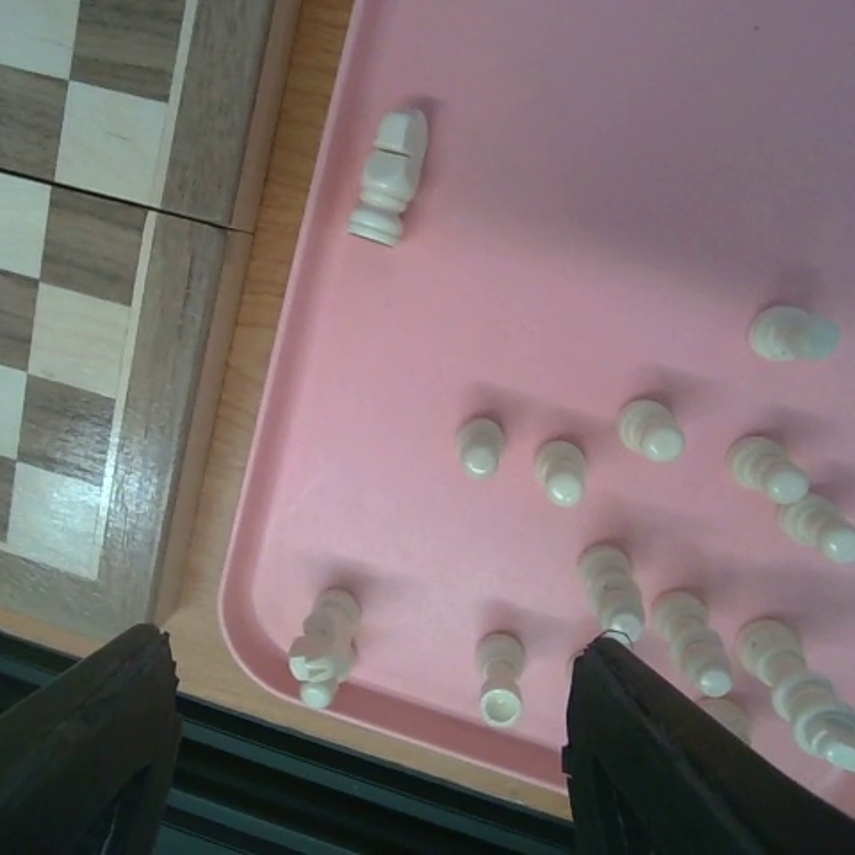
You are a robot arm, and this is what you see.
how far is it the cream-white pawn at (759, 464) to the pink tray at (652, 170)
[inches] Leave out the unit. 3.5
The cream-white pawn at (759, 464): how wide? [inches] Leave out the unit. 0.6
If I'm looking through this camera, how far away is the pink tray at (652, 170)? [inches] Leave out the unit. 7.8
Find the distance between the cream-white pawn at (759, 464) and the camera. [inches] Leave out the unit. 7.8
